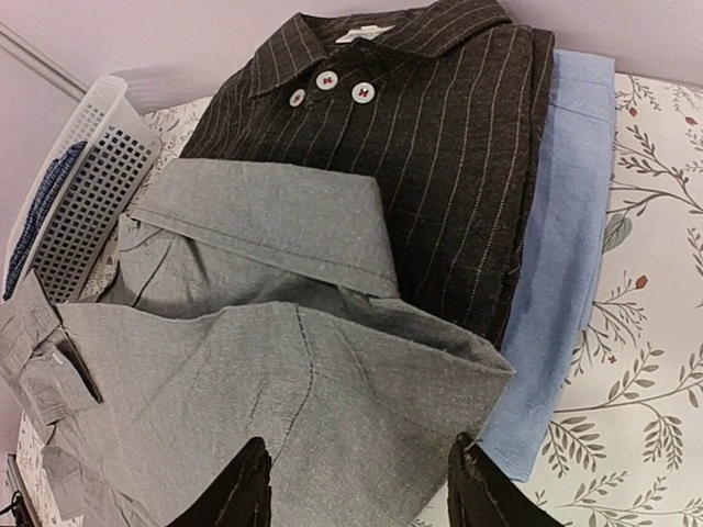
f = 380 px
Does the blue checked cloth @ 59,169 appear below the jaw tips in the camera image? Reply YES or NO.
NO.
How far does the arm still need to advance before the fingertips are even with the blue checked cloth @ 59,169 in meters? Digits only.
0.268
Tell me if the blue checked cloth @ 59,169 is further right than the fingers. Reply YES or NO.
NO.
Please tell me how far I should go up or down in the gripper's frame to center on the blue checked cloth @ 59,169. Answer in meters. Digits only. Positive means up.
0.044
